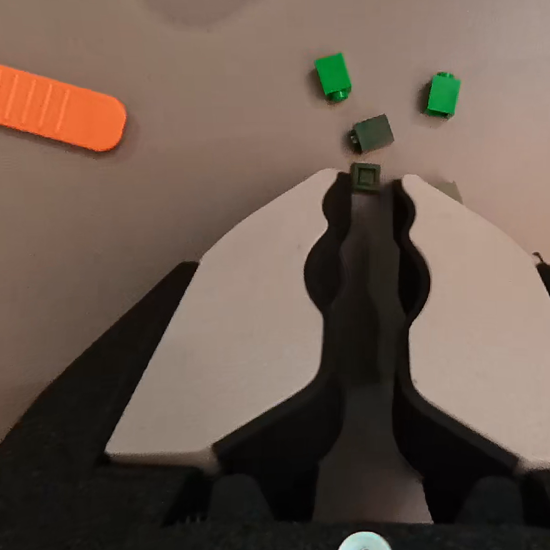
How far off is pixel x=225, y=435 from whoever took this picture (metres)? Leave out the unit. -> 0.070
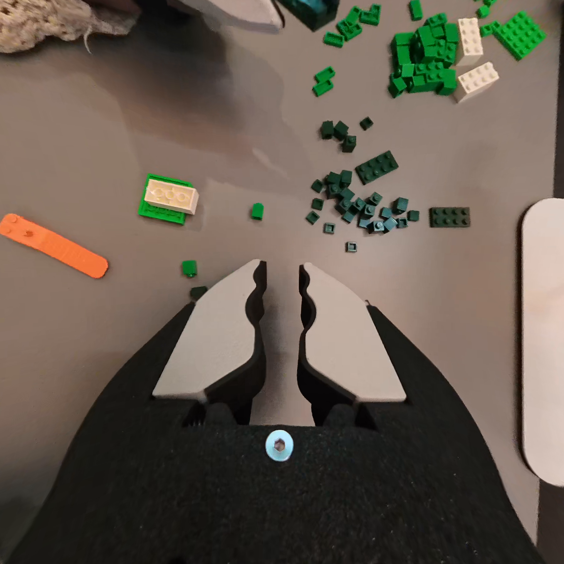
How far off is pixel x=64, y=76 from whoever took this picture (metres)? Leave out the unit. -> 0.181
